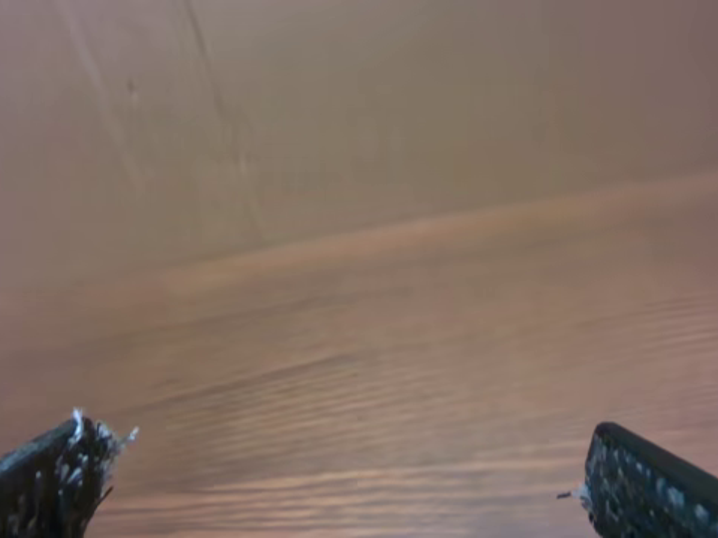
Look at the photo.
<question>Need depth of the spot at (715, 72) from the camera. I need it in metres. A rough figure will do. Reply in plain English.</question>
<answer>The estimated depth of the spot at (715, 72) from the camera is 0.54 m.</answer>
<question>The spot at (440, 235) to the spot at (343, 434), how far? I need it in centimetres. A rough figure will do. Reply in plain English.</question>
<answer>The distance of the spot at (440, 235) from the spot at (343, 434) is about 30 cm.</answer>
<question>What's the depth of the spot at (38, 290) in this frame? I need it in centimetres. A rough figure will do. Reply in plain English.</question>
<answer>The spot at (38, 290) lies at roughly 69 cm from the camera.</answer>
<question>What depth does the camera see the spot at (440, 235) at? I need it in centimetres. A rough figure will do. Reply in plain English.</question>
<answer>The z-distance from the camera to the spot at (440, 235) is 57 cm.</answer>
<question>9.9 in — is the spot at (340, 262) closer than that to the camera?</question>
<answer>no</answer>
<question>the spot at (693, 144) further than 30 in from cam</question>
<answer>no</answer>
